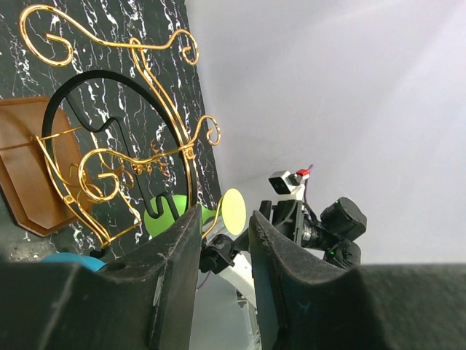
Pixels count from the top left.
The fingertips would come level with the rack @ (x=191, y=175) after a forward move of 139 millimeters.
